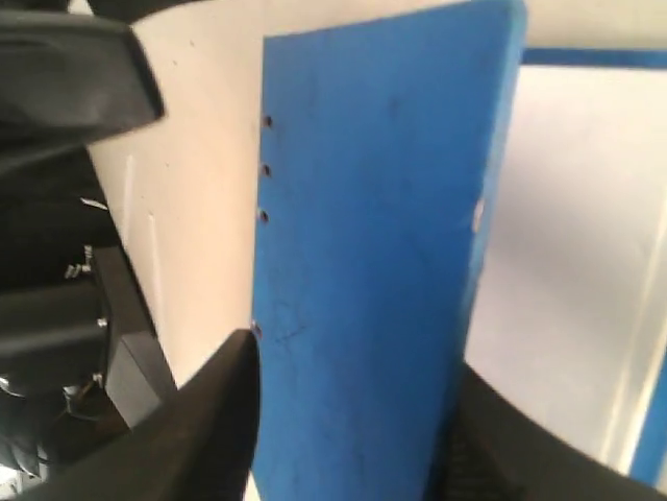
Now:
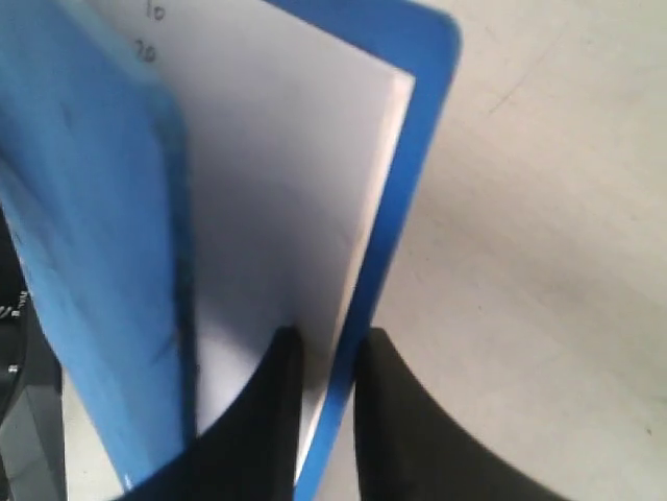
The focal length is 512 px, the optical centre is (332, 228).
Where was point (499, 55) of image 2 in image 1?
out of view
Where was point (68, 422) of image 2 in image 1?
[172, 360]
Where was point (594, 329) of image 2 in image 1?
out of view
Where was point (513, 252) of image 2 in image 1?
out of view
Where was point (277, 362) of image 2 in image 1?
on the gripper
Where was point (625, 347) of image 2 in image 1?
out of view
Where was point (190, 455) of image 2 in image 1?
on the gripper
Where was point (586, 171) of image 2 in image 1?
out of view
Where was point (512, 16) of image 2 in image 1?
out of view
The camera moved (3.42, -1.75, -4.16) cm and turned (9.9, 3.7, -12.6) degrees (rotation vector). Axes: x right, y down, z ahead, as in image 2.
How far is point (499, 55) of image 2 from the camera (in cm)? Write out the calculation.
Same point in image 1: out of view, so can't triangulate
Estimated depth ≈ 15.7 cm
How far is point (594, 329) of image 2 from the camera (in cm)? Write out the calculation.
Same point in image 1: out of view, so can't triangulate
Estimated depth ≈ 11.8 cm
